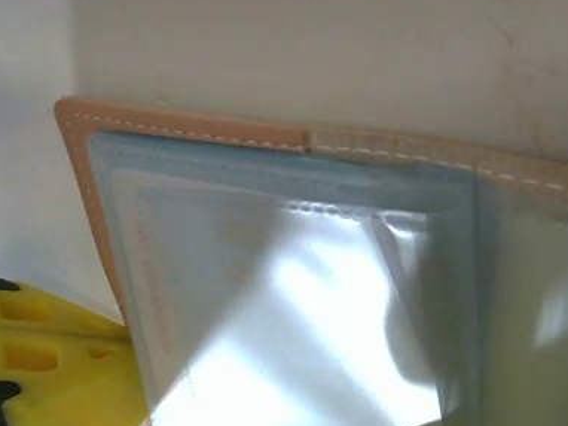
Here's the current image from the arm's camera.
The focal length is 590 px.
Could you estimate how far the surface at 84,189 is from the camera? Around 13.0 centimetres.
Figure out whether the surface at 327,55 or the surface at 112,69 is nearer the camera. The surface at 327,55.
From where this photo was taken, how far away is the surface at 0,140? Around 14.7 centimetres.
